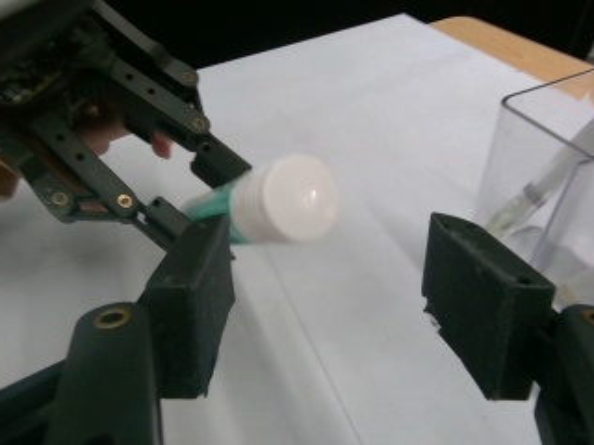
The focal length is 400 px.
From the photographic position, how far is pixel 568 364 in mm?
61

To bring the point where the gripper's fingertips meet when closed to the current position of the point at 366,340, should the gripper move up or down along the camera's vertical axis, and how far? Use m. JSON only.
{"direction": "down", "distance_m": 0.054}

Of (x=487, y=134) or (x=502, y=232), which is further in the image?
(x=487, y=134)

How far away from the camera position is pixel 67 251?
0.277 metres

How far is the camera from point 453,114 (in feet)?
1.144

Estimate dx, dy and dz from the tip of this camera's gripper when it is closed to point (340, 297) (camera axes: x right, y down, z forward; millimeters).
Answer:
(17, 36, 117)

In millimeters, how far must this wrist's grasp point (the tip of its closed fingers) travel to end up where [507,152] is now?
110

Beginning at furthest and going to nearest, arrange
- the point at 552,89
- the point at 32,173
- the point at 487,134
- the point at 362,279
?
the point at 487,134
the point at 362,279
the point at 552,89
the point at 32,173

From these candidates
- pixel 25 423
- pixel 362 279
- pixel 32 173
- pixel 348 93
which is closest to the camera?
pixel 25 423

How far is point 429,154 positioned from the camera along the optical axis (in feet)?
1.023

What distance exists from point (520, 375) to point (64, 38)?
18.6 centimetres

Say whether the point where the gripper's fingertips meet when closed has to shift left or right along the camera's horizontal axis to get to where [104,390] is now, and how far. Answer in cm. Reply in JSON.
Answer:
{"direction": "left", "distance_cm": 3.4}

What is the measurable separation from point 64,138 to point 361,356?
165 mm

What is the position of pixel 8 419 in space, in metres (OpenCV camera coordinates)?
(-0.044, 0.030, 0.061)

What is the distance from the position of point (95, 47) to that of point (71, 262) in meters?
0.163

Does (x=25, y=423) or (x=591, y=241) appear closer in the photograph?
(x=25, y=423)

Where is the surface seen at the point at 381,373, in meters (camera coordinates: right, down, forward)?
(0.041, 0.073, 0.195)

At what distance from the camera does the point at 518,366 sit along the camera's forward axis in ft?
0.242

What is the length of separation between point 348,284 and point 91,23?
179 mm

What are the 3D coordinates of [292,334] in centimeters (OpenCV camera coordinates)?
(-0.2, 6.0, 21.6)

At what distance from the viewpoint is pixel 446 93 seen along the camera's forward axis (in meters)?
0.375

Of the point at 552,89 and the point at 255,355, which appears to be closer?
the point at 552,89

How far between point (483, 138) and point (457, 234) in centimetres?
26.7

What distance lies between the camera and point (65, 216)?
0.149 meters

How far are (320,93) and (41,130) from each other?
0.948ft

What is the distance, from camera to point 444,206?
0.887 ft

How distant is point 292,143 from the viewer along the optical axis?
0.343 m
